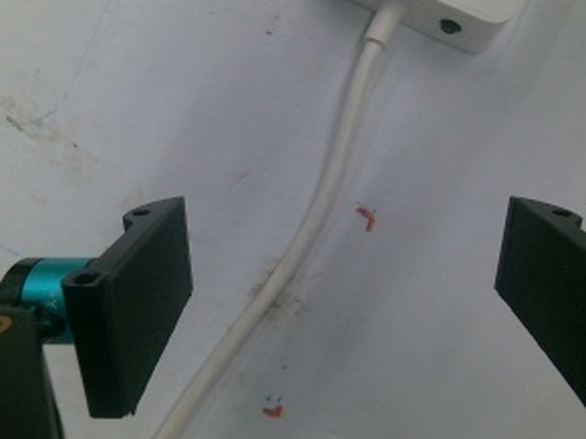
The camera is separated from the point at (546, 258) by 0.090 m.
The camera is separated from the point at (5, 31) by 0.212 m.
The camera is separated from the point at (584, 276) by 0.078 m.
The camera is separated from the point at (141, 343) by 0.083 m.
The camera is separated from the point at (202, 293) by 0.199 m.
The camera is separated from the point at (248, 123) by 0.195 m.
